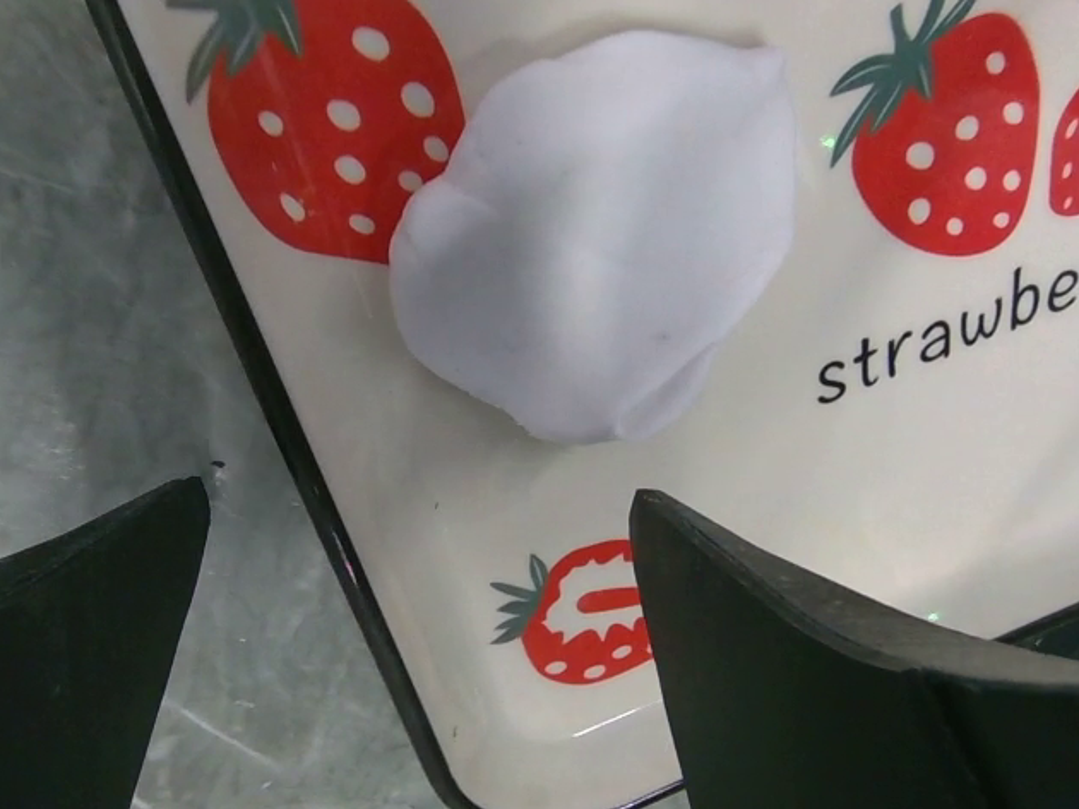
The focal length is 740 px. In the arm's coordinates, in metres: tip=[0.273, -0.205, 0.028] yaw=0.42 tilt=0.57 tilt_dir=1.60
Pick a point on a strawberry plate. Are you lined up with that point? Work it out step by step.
Strawberry plate: pixel (925, 436)
Going straight down, the gripper lands at: (403, 472)
Error right in the image ≈ 0.141 m
Error up in the image ≈ -0.005 m, ignoring height (the point only appears above the landing spot because of the viewpoint)
Image right, in the arm's axes = (cos(yaw), sin(yaw)) = (cos(0.42), sin(0.42)) = (0.913, 0.408)
Image up, in the arm's axes = (-sin(yaw), cos(yaw)) = (-0.408, 0.913)
Move = error right × image right + error up × image up = 0.141 × (0.913, 0.408) + (-0.005) × (-0.408, 0.913) = (0.131, 0.053) m
New position = tip + move = (0.273, -0.205) + (0.131, 0.053) = (0.404, -0.152) m
Length of the move = √(0.131² + 0.053²) = 0.141 m
Lined up (within 0.02 m)? 0.141 ≥ 0.02, so no
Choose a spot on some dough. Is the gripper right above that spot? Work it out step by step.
Dough: pixel (591, 240)
Going straight down, the gripper lands at: (403, 472)
Error right in the image ≈ 0.035 m
Error up in the image ≈ 0.050 m
Image right, in the arm's axes = (cos(yaw), sin(yaw)) = (cos(0.42), sin(0.42)) = (0.913, 0.408)
Image up, in the arm's axes = (-sin(yaw), cos(yaw)) = (-0.408, 0.913)
Move = error right × image right + error up × image up = 0.035 × (0.913, 0.408) + 0.050 × (-0.408, 0.913) = (0.012, 0.060) m
New position = tip + move = (0.273, -0.205) + (0.012, 0.060) = (0.285, -0.145) m
Length of the move = √(0.012² + 0.060²) = 0.061 m
Lined up (within 0.02 m)? 0.061 ≥ 0.02, so no
